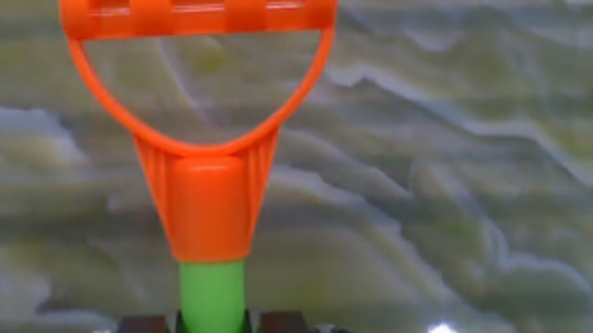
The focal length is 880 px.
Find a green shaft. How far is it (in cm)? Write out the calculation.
Location: (212, 283)
Edges: (181, 310), (243, 308)
Apparent size = sqrt((243 - 181)^2 + (310 - 308)^2) = 62 px
True size: about 1.1 cm
Depth = focal length * true size / apparent size = 880 * 1.1 / 62 = 15.6 cm
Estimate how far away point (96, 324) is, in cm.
33.3
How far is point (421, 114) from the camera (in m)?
0.366
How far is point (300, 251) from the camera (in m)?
0.348
